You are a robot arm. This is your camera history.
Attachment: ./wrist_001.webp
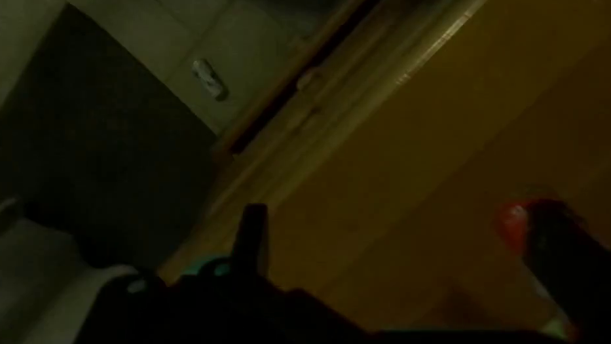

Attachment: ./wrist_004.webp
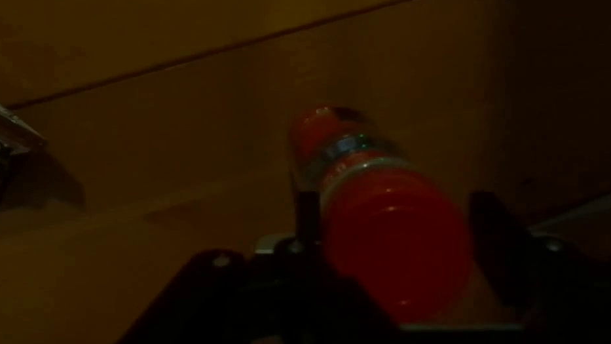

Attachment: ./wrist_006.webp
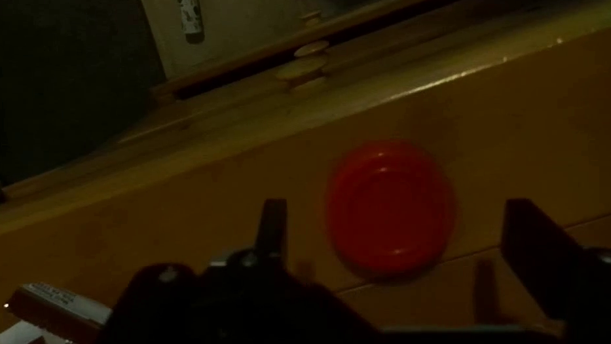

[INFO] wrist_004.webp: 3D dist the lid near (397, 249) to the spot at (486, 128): 17.4 centimeters
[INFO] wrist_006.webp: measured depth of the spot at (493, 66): 18.8 centimeters
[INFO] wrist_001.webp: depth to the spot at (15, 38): 118.3 centimeters
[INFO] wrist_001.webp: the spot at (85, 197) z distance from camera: 129.1 centimeters
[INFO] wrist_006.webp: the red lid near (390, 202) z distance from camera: 20.3 centimeters
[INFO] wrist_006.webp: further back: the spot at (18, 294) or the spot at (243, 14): The spot at (243, 14)
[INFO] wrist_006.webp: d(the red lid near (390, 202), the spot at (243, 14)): 88.5 centimeters
